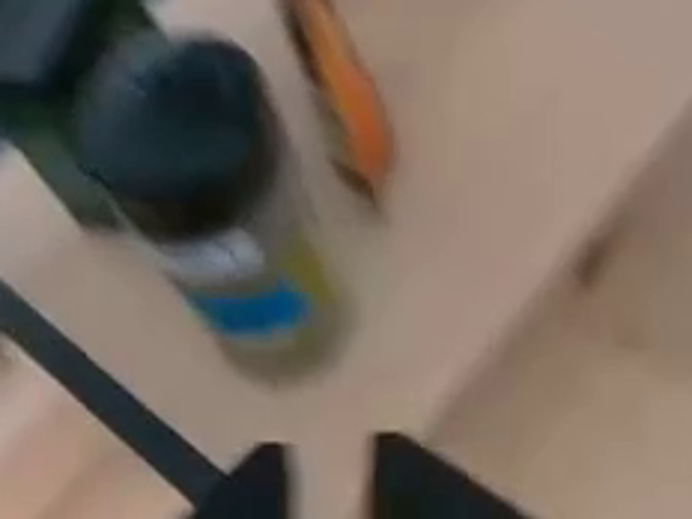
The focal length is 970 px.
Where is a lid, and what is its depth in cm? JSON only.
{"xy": [174, 117], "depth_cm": 21.3}
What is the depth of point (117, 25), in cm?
29.0
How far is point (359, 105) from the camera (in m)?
0.274
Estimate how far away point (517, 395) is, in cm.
42.2
